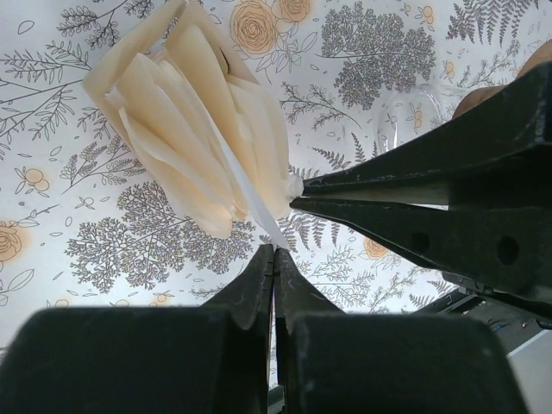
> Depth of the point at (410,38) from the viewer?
12.5 inches or so.
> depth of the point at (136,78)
About 5.2 inches.
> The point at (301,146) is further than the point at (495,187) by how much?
Around 7.3 inches, I think.
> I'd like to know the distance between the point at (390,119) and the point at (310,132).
Roughly 3.6 inches in a straight line.
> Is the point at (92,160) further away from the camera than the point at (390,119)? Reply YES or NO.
NO
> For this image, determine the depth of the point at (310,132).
It's 11.8 inches away.
